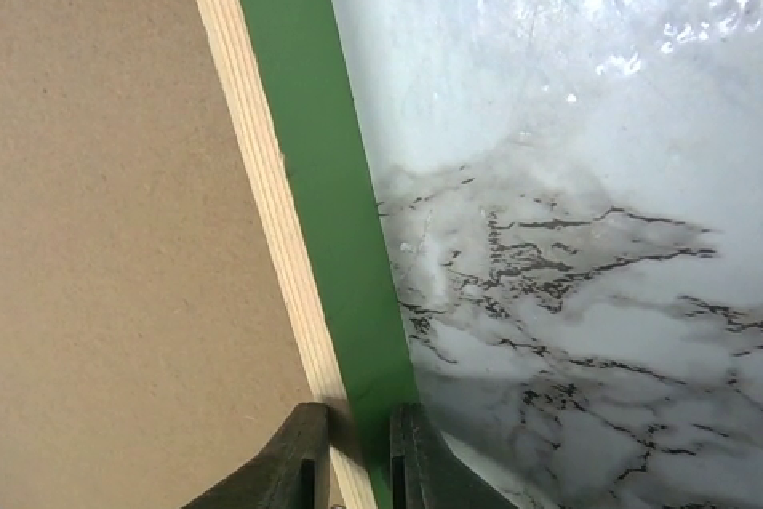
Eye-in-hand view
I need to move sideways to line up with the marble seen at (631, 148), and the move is 0.040 meters to the right.
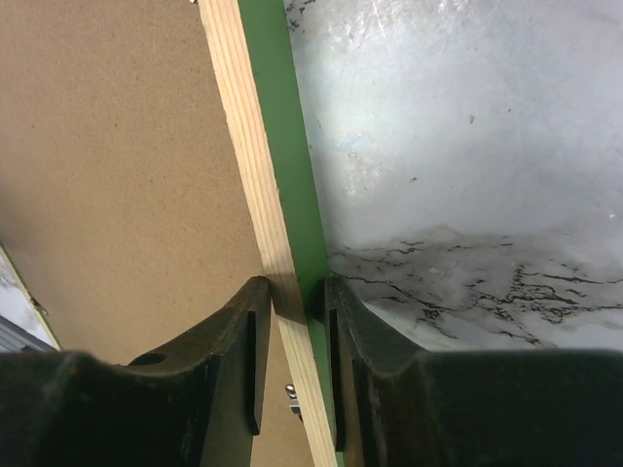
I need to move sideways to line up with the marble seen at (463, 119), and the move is 0.046 meters to the right.
